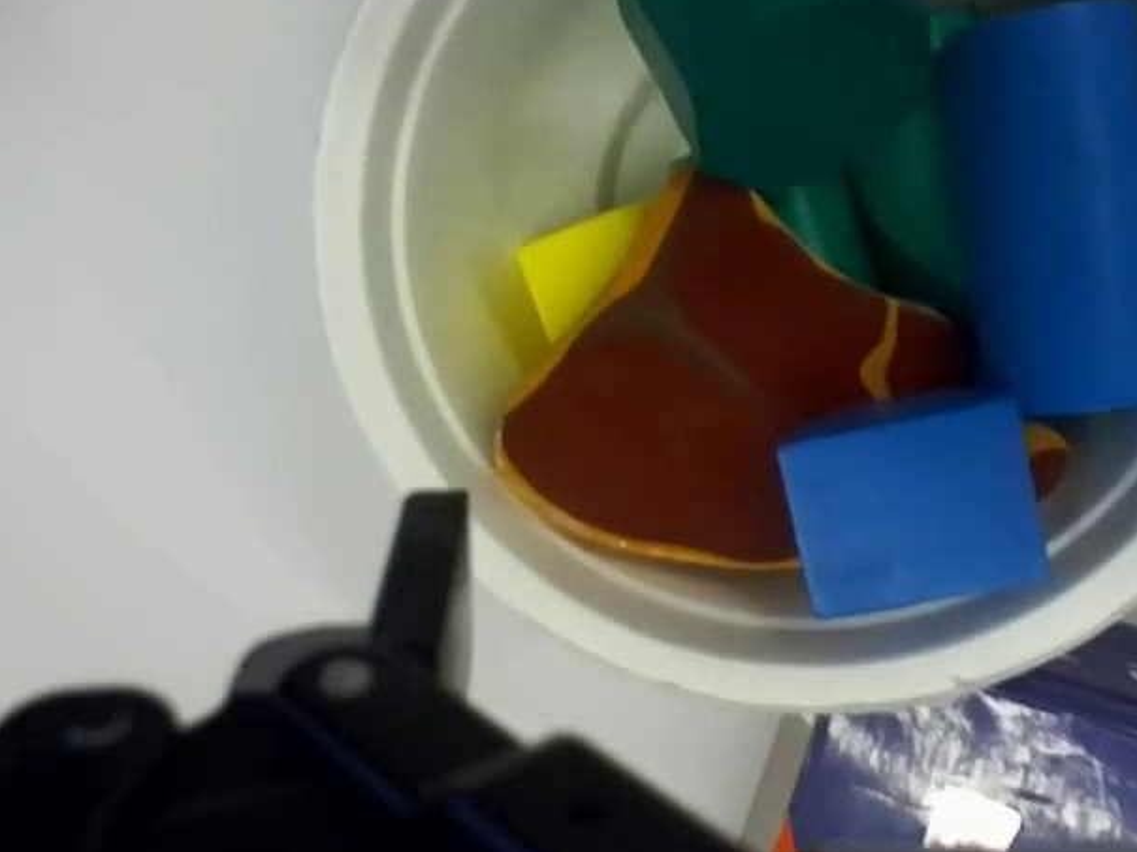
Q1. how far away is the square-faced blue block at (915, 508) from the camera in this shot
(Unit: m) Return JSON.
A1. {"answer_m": 0.223}

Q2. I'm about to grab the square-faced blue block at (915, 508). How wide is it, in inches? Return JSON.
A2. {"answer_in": 1.5}

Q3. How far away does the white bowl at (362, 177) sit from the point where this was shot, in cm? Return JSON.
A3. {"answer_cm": 22.1}

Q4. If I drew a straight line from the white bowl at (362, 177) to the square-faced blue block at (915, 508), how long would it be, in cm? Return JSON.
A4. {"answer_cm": 10.4}

